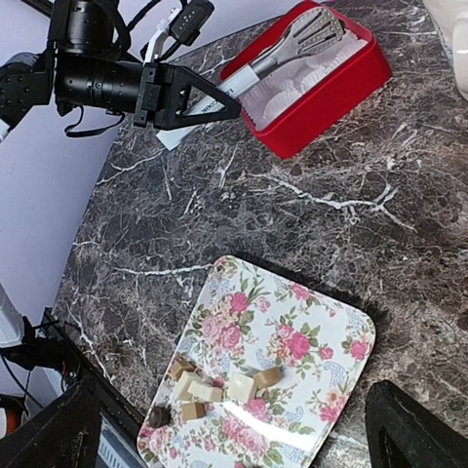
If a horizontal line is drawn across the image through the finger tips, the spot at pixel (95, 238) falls above it.
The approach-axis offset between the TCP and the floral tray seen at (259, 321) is 208 mm.
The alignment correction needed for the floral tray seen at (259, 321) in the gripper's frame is 28 mm to the right and 142 mm down.
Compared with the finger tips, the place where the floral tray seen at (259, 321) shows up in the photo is higher.
